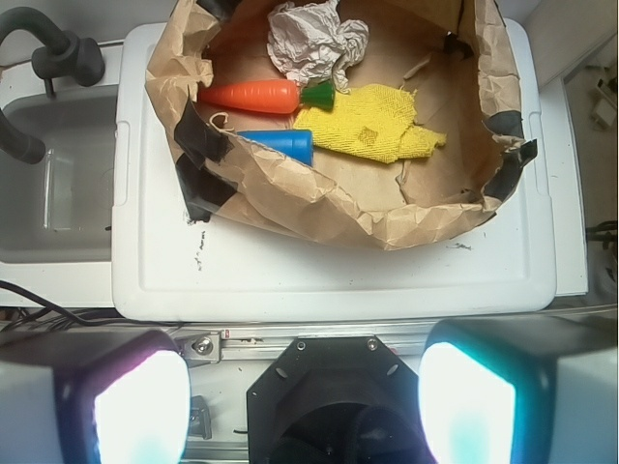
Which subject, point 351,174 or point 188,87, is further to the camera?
point 351,174

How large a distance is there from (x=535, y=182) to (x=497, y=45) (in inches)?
6.00

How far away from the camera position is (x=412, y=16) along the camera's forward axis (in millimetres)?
272

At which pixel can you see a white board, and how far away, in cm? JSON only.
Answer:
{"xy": [329, 265], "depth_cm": 28.1}

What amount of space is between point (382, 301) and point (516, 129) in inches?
6.46

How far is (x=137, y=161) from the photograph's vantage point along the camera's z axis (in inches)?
11.46

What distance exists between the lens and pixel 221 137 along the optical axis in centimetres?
18.9

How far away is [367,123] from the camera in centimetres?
28.5

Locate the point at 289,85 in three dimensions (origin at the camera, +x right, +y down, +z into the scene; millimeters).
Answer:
(-4, -135, 282)

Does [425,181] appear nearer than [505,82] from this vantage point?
No

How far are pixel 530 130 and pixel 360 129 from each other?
163 millimetres

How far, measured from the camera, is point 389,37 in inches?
11.40

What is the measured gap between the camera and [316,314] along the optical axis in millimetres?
278

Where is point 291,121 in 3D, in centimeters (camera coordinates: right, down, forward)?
(-0.2, -10.8, 29.6)

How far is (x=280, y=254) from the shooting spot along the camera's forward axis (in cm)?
28.2

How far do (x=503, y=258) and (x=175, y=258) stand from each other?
296 millimetres

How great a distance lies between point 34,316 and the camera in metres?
0.30

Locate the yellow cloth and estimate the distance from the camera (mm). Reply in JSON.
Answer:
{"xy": [373, 125], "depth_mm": 284}
